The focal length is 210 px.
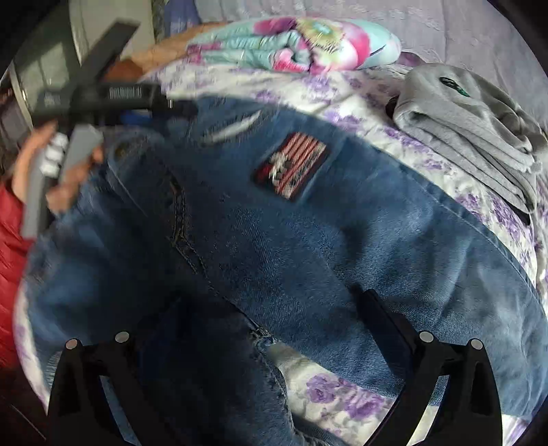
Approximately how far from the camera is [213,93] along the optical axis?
23.6cm

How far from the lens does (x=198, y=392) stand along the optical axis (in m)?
0.078

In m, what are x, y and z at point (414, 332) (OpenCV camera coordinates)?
(0.059, 0.042, 0.069)

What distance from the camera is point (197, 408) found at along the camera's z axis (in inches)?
2.84

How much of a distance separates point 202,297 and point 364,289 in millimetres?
90

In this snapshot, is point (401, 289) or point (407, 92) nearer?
point (401, 289)

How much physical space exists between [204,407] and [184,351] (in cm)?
3.2

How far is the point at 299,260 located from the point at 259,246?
0.024 metres

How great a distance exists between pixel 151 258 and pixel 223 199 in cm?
6.0

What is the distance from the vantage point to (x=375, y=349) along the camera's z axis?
89 mm

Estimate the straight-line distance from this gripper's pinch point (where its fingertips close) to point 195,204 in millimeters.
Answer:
78

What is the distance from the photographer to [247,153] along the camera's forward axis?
151 millimetres

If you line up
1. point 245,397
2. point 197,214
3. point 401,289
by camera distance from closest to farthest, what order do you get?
point 245,397
point 401,289
point 197,214

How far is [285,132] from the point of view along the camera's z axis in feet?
0.517

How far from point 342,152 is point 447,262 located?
113 mm

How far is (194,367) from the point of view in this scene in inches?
3.36

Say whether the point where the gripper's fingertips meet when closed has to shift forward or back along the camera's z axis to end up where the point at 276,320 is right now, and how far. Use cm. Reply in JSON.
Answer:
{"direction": "back", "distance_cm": 2.9}

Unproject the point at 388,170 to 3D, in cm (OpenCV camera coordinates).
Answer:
(8.7, -4.9, 14.2)

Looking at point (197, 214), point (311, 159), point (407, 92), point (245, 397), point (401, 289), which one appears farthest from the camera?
point (407, 92)

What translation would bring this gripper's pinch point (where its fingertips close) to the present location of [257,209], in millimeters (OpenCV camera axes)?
(-12, -52, 3)

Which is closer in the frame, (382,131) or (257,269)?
(257,269)

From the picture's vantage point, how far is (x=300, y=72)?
0.260 metres

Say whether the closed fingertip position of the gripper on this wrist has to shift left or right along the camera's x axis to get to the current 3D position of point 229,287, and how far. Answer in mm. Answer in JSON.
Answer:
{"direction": "left", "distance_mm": 26}

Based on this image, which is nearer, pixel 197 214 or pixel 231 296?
pixel 231 296

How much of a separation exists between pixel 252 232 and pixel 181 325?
0.067m

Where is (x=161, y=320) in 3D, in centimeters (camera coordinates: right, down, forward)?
(-5.2, 3.9, 8.0)

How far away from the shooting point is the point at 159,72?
35.1cm
